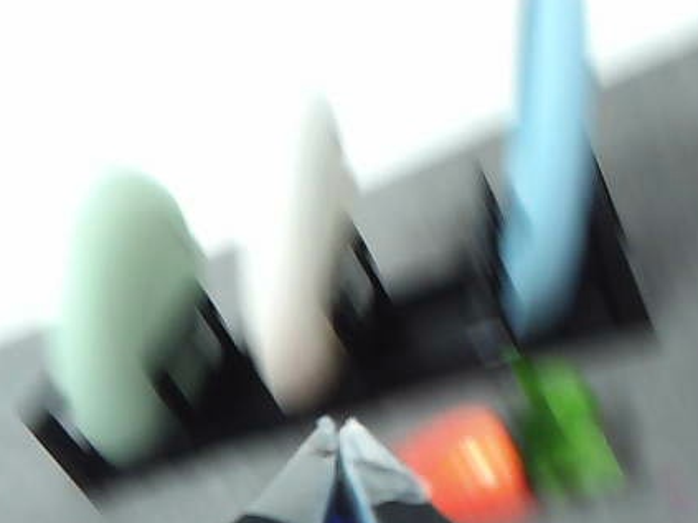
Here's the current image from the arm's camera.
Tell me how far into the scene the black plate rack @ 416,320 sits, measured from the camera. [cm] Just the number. 53.4
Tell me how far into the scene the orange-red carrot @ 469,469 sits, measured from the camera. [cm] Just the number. 33.2
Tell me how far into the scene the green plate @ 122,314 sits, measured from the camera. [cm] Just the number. 43.4
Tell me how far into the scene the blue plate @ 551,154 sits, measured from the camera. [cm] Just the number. 31.1
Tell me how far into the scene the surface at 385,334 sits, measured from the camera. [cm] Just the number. 52.3
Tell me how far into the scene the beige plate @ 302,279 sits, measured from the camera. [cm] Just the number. 39.3
